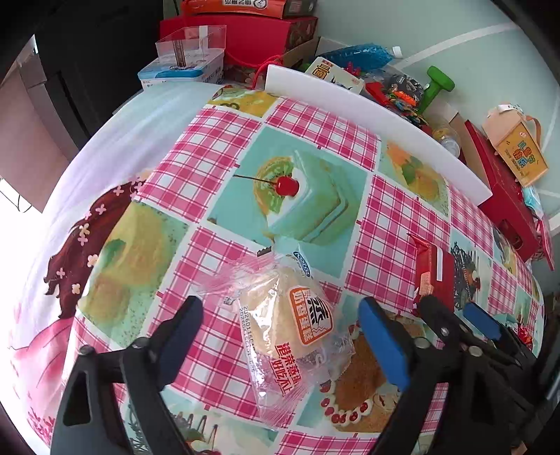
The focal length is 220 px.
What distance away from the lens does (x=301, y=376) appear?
0.090 meters

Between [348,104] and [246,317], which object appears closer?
[246,317]

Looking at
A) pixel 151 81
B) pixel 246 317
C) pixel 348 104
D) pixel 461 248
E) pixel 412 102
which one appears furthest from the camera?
pixel 412 102

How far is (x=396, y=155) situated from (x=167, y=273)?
268 mm

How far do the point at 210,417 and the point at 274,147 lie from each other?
23.5cm

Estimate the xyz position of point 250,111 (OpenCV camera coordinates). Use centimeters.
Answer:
(-3.1, -14.0, 19.9)

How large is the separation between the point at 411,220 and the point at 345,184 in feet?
0.269

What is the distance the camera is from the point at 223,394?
120 millimetres

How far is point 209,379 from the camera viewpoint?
4.83 inches

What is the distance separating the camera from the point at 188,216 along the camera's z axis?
0.523ft

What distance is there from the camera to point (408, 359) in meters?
0.061

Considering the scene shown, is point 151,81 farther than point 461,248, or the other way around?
point 151,81

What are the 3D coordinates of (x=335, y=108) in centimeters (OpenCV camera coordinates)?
(7.4, -17.6, 24.0)

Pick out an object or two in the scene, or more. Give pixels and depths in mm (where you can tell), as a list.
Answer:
- clear box (189,46)
- checked tablecloth (224,154): 180 mm
- clear-wrapped steamed cake (287,322)

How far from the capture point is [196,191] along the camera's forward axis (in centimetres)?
16.6

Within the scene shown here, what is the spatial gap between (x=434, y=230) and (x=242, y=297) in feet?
0.711

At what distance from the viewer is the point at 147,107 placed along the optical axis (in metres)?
0.200

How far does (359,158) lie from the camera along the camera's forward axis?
203 millimetres
